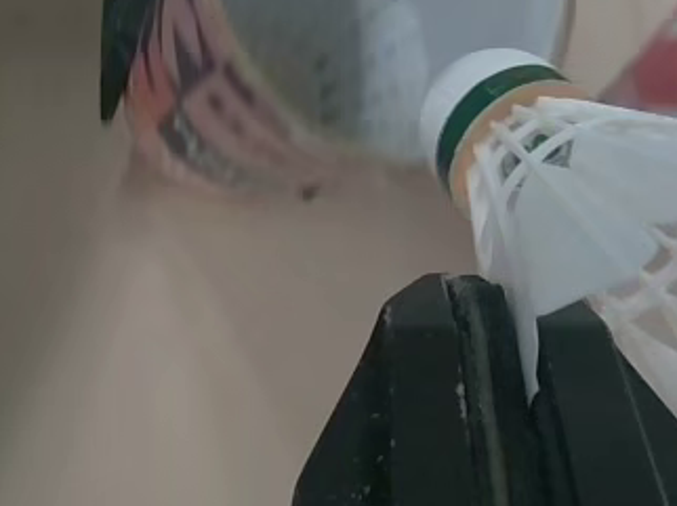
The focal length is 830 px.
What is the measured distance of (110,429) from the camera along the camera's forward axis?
8.41 inches

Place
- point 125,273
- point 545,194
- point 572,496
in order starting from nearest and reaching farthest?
point 572,496
point 545,194
point 125,273

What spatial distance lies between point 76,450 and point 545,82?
154mm

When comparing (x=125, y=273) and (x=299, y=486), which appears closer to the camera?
(x=299, y=486)

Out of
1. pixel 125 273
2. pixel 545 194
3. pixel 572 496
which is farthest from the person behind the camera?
pixel 125 273

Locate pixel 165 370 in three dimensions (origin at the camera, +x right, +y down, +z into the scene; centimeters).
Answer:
(-4.6, 3.1, 22.8)

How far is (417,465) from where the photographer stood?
6.1 cm

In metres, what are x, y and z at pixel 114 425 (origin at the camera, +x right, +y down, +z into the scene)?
(-0.056, 0.043, 0.215)

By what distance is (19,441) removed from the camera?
204 millimetres

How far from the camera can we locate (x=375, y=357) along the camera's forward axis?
0.239 feet

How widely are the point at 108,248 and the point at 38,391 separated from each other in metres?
0.046

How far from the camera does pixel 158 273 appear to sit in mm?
242

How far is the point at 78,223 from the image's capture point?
240 millimetres

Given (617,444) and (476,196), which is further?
(476,196)

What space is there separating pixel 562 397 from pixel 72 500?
165 millimetres

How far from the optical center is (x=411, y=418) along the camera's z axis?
6.4 cm

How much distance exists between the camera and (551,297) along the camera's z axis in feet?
0.251

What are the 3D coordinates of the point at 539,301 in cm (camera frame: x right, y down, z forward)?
(1.9, 0.5, 7.7)

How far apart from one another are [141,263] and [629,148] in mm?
175

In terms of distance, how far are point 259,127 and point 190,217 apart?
90 mm

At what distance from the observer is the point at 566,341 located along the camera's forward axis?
0.071 m
